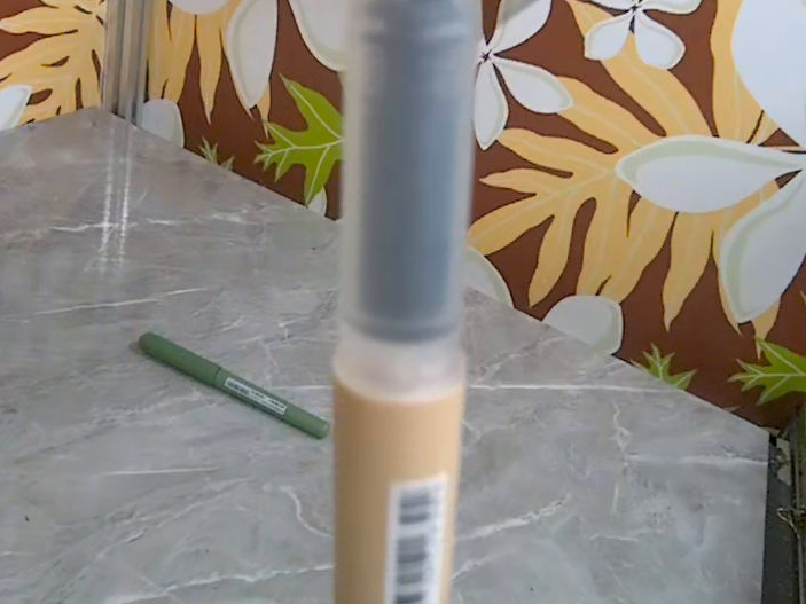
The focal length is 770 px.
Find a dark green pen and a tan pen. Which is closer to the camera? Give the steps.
Dark green pen: at (158, 345), depth ≈ 51.1 cm
Tan pen: at (411, 53), depth ≈ 5.4 cm
Comparison: 5.4 < 51.1
Answer: tan pen
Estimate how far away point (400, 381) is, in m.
0.060
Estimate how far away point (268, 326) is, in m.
0.569
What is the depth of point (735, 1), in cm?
57.1
